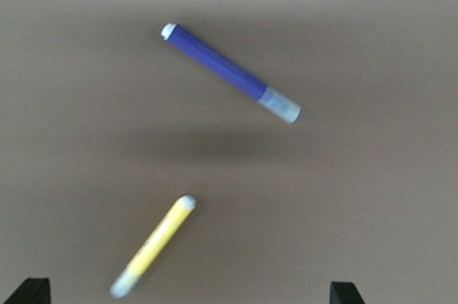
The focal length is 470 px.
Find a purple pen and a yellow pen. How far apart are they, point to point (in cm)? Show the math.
Purple pen: at (176, 34), depth ~ 38.1 cm
Yellow pen: at (182, 208), depth ~ 43.4 cm
Offset in the image plane ~ 15.1 cm
Depth offset = 43.4 - 38.1 = 5.3 cm
Straight-line distance = sqrt(offset in the image plane**2 + depth offset**2) = sqrt(15.1**2 + 5.3**2) = 16.0 cm
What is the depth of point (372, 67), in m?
0.391
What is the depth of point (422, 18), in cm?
37.6
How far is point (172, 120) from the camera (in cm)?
41.3
